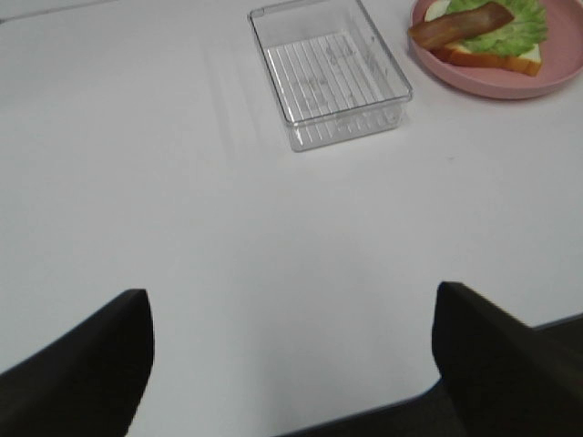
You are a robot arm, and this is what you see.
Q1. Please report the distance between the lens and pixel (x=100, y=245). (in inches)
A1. 16.7 inches

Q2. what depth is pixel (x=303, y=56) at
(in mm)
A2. 558 millimeters

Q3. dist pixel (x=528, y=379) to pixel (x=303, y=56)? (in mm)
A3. 522 millimeters

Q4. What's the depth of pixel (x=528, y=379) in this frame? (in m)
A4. 0.079 meters

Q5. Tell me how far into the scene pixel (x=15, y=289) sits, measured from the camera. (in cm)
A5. 40.2 centimeters

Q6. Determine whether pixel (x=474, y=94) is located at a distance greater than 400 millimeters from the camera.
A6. yes

